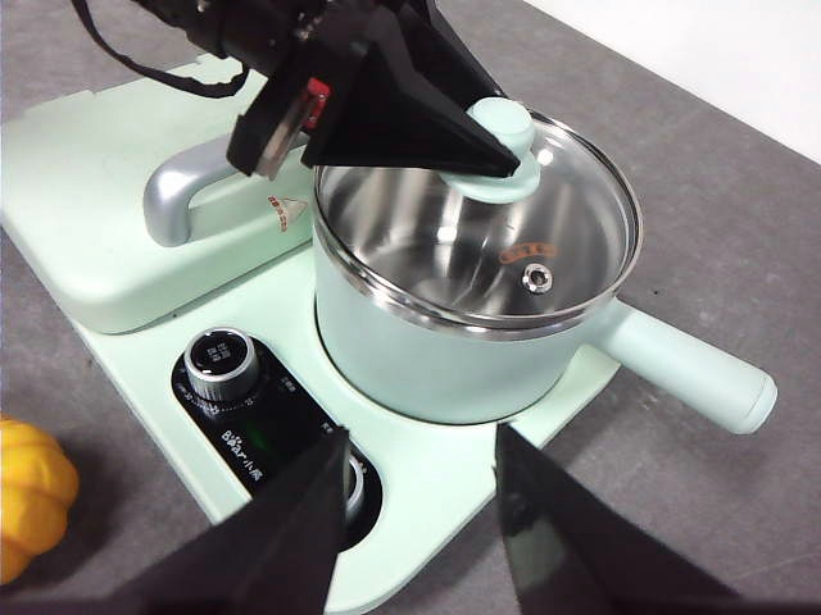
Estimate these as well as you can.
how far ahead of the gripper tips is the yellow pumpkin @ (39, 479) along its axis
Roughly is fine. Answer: 12 centimeters
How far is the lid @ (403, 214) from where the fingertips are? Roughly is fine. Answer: 19 centimeters
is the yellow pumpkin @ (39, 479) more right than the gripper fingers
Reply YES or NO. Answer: NO
